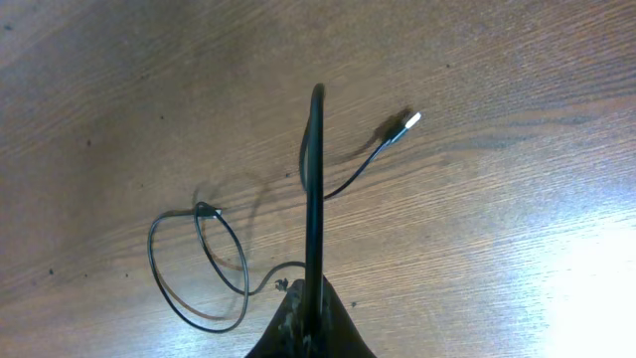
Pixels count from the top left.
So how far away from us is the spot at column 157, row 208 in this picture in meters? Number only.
0.350
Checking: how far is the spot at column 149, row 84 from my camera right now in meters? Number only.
0.331
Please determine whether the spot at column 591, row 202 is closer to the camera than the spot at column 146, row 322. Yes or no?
Yes.
